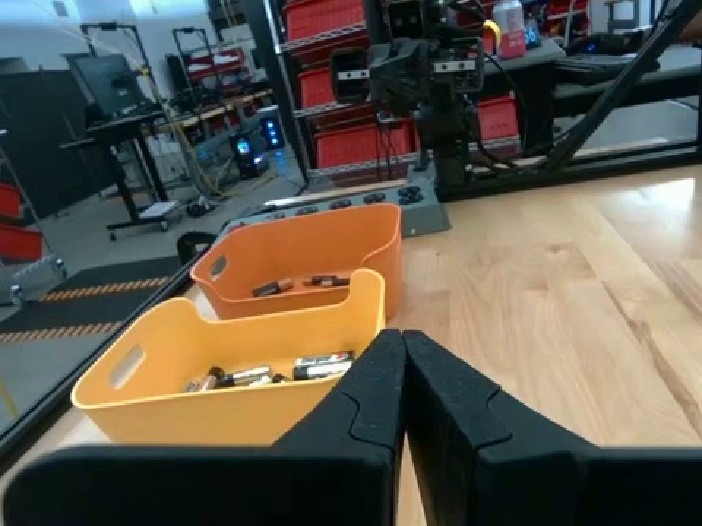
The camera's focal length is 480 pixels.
- Relative to the gripper, how far over to the left or right is the orange bin near (325, 243), in m?
= 0.060 left
- What up/down adjustment of the end effector, in its own frame, centers it on the yellow bin near (152, 374), in m?
= 0.153 down
- Sideways, where's the yellow bin near (152, 374) compared to the fingertips, in m?
= 0.181 left
- how far in front of the tool tip is the yellow bin near (152, 374), along the approach
(in m) Leave out the unit.
= 0.227
- With 1m more along my pointing direction, would I still be short of the orange bin near (325, 243)? (yes/no)
= no
